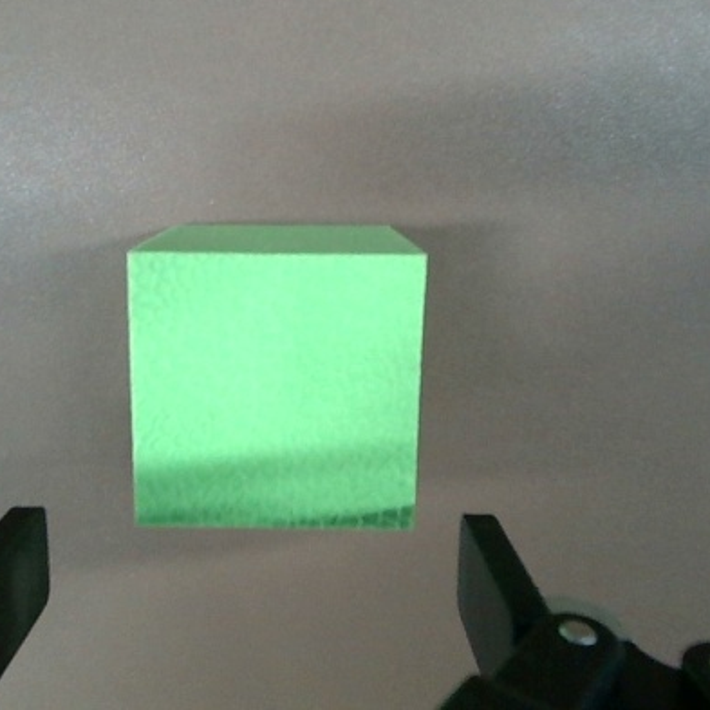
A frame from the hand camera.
How far must the fingertips go to be at the green block at [271, 380] in centimeters? Number only. -> 4.8
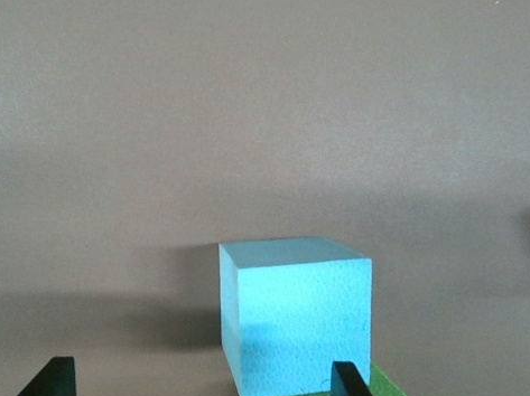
How far must the fingertips go to be at the blue matte foam cube at [296, 313] in centimeters? Number only. -> 4.6
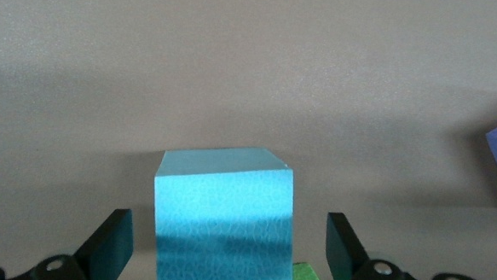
How far must the fingertips go to be at the blue block at [223, 224] in centimeters? Number only. -> 3.2
